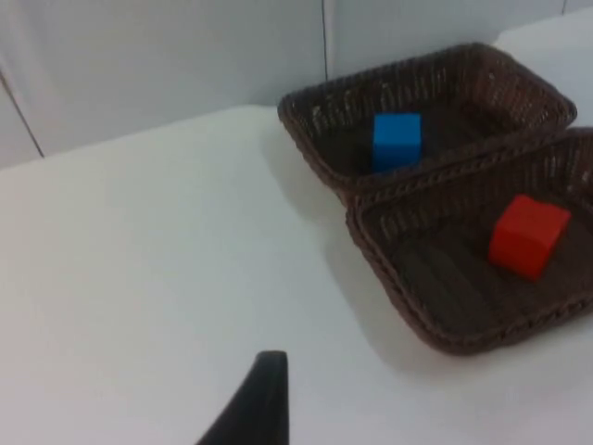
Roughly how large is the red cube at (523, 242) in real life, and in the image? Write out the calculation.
Physical size ~ 6.7 cm
Opposite edges: (512, 270), (540, 202)
Size in the image = sqrt((540 - 512)**2 + (270 - 202)**2) = 74 px
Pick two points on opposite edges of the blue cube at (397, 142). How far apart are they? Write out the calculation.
Physical size ~ 4.8 cm
Opposite edges: (373, 142), (421, 142)
Size in the image = 421 - 373 = 48 px
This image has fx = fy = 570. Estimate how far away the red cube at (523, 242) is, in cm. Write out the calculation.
Distance from the camera = focal length * physical size / size in the image = 570 * 6.7 / 74 = 51.6 cm
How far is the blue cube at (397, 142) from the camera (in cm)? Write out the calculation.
Distance from the camera = focal length * physical size / size in the image = 570 * 4.8 / 48 = 57.0 cm
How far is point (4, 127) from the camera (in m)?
0.692
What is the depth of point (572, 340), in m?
0.491
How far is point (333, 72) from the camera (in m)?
0.812
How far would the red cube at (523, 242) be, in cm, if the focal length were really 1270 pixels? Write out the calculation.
Distance from the camera = focal length * physical size / size in the image = 1270 * 6.7 / 74 = 115.0 cm
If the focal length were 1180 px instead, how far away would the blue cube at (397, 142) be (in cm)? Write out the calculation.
Distance from the camera = focal length * physical size / size in the image = 1180 * 4.8 / 48 = 118.0 cm
